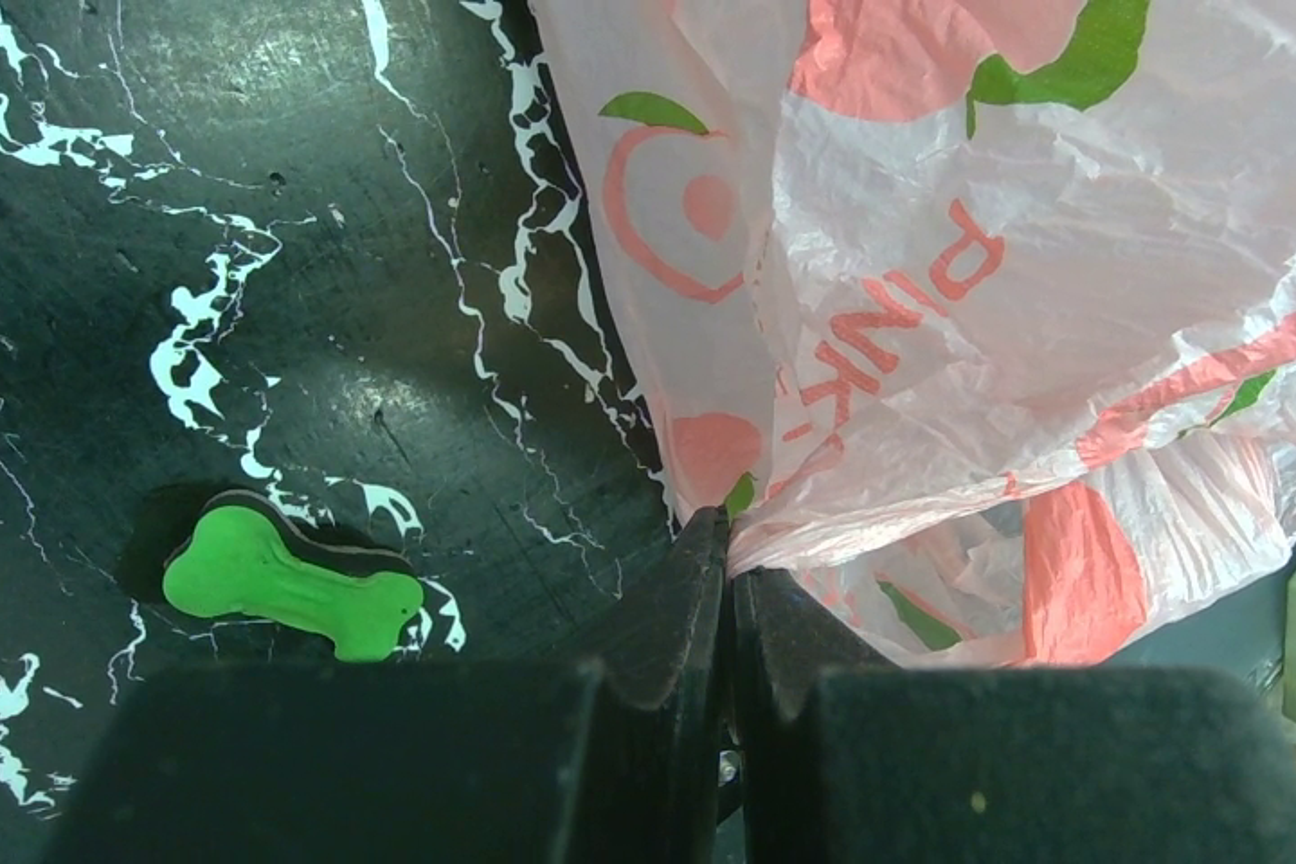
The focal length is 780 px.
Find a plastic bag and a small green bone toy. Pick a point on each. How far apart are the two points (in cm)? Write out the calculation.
Plastic bag: at (1030, 247), depth ≈ 13.0 cm
Small green bone toy: at (341, 593), depth ≈ 25.2 cm
Difference in the image plane ≈ 19.7 cm
Depth difference = 25.2 - 13.0 = 12.2 cm
Straight-line distance = √(difference in the image plane² + depth difference²) = √(19.7² + 12.2²) = 23.2 cm
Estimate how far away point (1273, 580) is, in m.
0.84
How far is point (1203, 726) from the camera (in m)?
0.03
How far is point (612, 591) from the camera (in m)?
0.34
